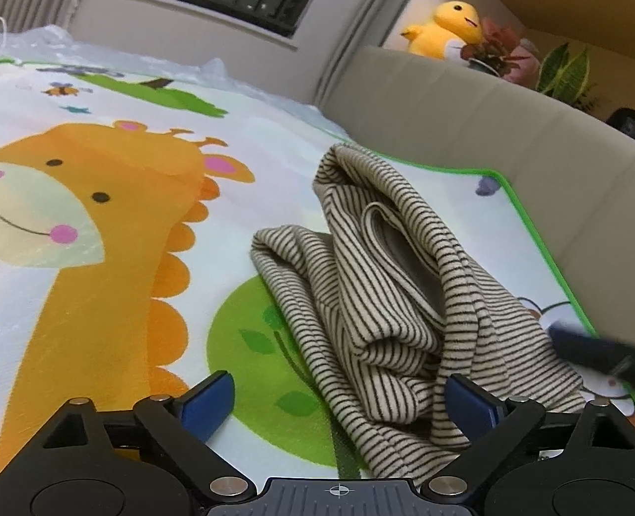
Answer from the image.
Estimate the camera's range to the spot at pixel (350, 35). Measure in millimetres. A rough figure will do. Say it as you would aloud.
Answer:
one thousand seven hundred fifty-seven millimetres
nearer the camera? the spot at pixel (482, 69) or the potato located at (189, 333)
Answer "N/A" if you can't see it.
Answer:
N/A
Work out whether the spot at pixel (235, 55) or the giraffe play mat located at (88, 268) is the more distant one. Answer "N/A" if you can't see it.
Answer:
the spot at pixel (235, 55)
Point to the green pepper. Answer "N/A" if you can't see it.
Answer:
N/A
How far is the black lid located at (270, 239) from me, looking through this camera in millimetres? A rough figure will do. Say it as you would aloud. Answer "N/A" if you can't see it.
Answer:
N/A
Estimate the true distance between the spot at pixel (151, 290) and the yellow plush toy located at (451, 25). Measure in millimetres. A rough figure will do. Say it as you would aloud. Answer "N/A" if you can't see it.
Answer:
one thousand two hundred ninety-five millimetres
Give the pixel coordinates of the beige padded backrest. Answer "N/A" if you can't see it.
Answer:
(535, 158)
